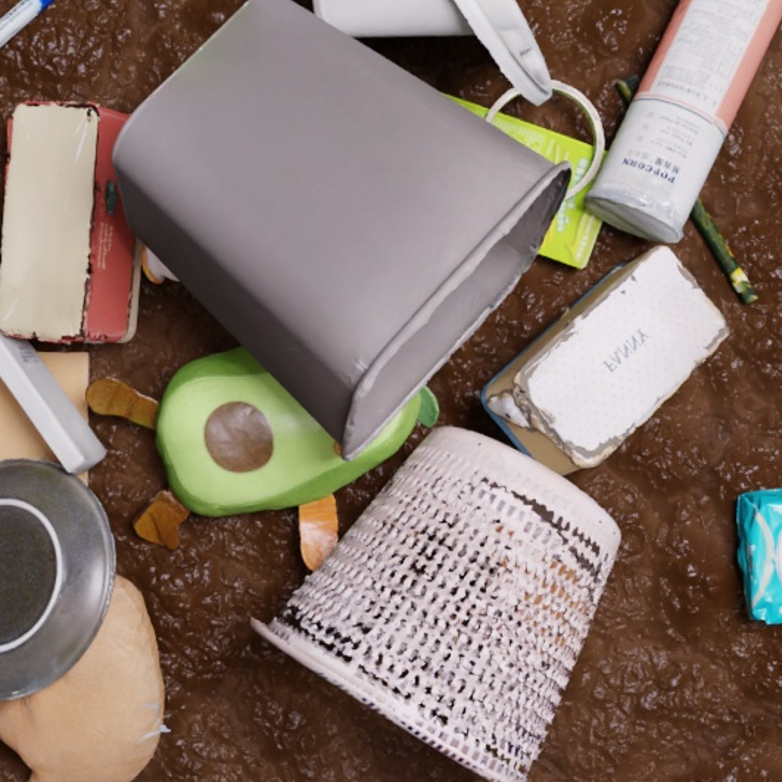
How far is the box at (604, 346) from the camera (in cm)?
93.2
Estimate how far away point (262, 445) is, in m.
0.931
